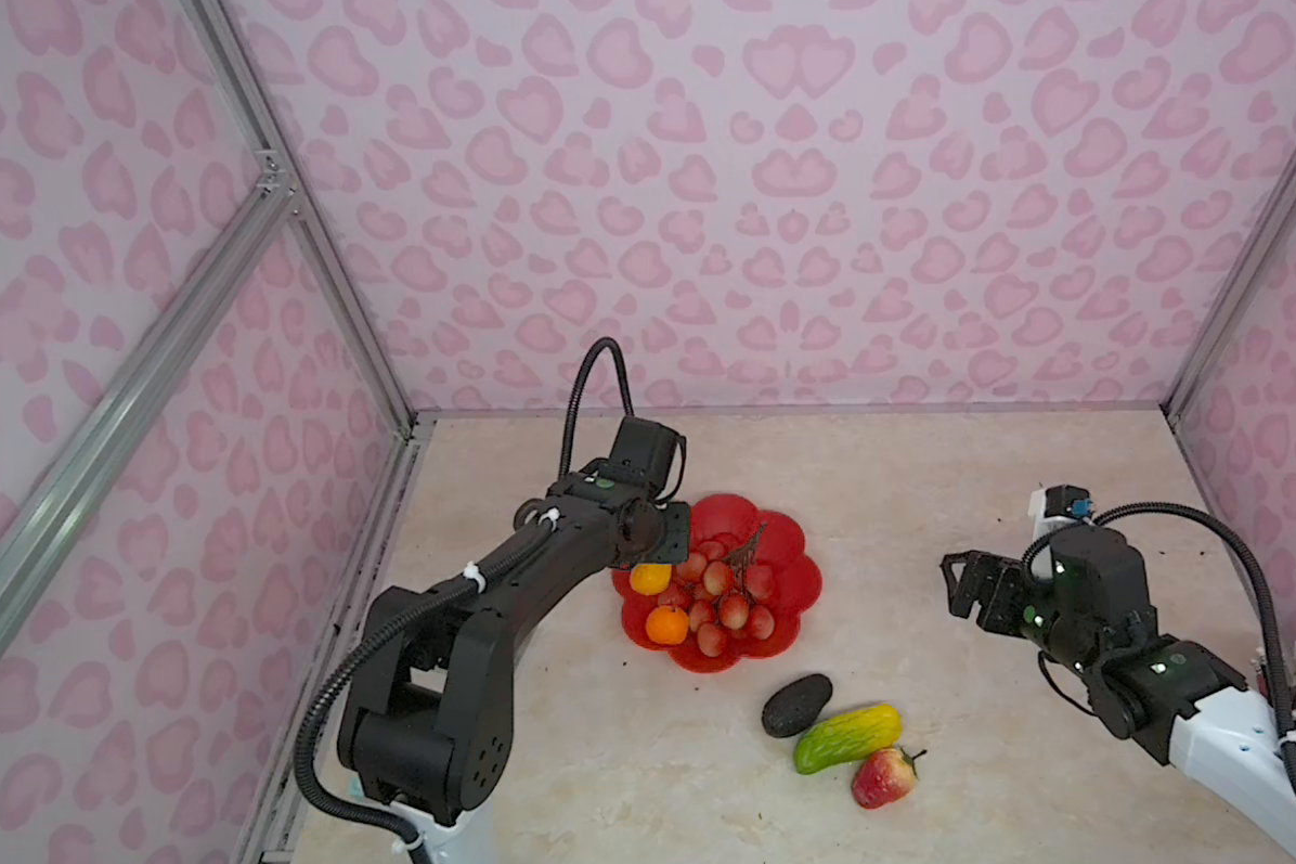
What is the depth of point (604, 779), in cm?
88.2
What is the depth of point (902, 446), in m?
1.198
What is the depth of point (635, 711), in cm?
93.2
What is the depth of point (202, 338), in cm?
78.4
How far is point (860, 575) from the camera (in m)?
1.050
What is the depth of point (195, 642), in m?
0.825
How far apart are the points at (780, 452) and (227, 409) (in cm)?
68.9
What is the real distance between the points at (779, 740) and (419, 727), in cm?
47.2
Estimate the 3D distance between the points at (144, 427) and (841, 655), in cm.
74.0
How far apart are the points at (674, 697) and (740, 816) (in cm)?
15.3
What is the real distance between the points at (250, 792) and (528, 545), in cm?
58.8
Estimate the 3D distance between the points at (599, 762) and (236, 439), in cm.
53.9
